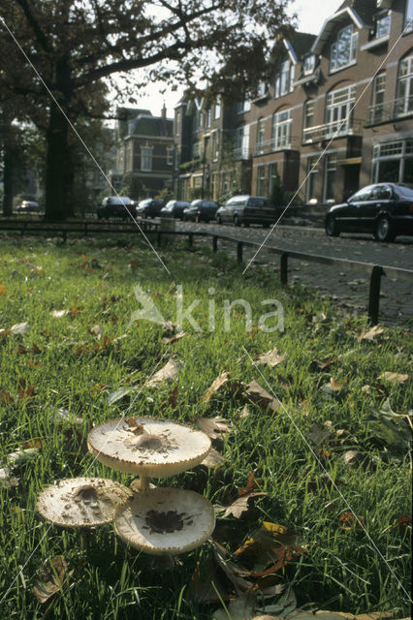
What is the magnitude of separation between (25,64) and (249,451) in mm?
17219

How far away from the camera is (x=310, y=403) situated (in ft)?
6.98

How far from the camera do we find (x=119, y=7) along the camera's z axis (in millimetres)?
14398

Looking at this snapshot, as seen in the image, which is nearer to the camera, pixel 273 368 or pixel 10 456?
pixel 10 456

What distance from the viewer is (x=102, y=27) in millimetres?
14211

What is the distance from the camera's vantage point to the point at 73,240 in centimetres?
1144

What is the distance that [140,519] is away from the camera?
3.33 ft

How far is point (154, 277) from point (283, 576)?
4448 millimetres

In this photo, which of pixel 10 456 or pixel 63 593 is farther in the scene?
pixel 10 456

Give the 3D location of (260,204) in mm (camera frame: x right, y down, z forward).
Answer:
(2537, -4960, 22953)

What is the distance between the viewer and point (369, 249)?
11109mm

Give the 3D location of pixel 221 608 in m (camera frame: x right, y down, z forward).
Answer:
(0.03, 0.65, 1.05)

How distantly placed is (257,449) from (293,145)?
8.31 metres

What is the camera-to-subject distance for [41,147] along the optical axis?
2823 cm

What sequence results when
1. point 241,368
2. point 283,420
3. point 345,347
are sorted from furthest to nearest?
point 345,347, point 241,368, point 283,420

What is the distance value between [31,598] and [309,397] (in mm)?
1385

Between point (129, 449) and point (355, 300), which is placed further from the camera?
point (355, 300)

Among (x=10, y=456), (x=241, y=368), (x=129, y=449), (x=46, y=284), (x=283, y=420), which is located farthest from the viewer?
(x=46, y=284)

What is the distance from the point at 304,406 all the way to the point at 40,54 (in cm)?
1621

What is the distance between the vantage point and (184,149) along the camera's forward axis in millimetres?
52250

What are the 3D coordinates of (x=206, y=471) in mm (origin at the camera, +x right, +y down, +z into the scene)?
(-2, 542, 1634)

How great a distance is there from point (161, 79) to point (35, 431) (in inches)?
657

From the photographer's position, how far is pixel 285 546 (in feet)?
4.03
